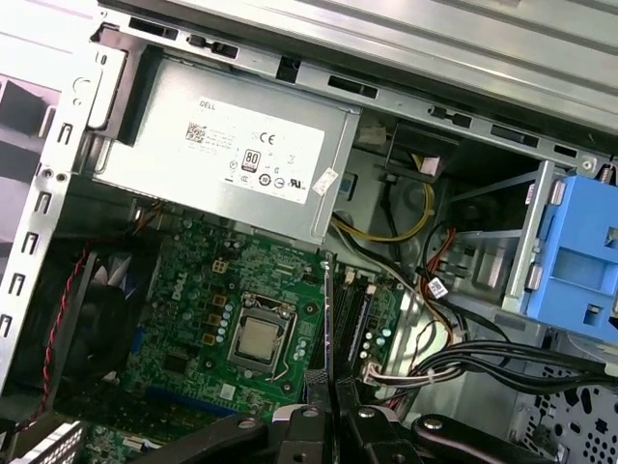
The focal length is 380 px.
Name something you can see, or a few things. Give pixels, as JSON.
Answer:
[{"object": "stick", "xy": [328, 325]}]

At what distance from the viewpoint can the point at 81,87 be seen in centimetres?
20.0

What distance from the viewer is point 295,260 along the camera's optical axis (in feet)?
1.16

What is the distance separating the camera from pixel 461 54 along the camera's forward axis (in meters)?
0.20

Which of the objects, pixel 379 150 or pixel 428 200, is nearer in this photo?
pixel 428 200

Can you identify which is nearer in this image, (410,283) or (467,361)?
(467,361)

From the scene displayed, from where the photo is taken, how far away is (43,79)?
1.215 feet

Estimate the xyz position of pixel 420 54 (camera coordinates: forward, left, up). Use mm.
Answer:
(198, -59, 94)

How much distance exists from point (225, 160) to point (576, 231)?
193 mm

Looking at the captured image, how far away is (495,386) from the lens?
370 mm

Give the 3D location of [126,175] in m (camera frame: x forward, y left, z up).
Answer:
(0.214, 0.101, 0.034)

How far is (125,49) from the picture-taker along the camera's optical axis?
0.20 m

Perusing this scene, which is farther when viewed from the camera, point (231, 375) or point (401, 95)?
point (231, 375)

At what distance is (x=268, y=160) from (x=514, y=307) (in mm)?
158

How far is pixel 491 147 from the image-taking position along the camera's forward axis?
0.21 meters

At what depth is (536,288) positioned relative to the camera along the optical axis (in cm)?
20.6

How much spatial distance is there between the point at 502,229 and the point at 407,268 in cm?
12.3

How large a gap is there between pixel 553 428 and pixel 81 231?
1.312 ft
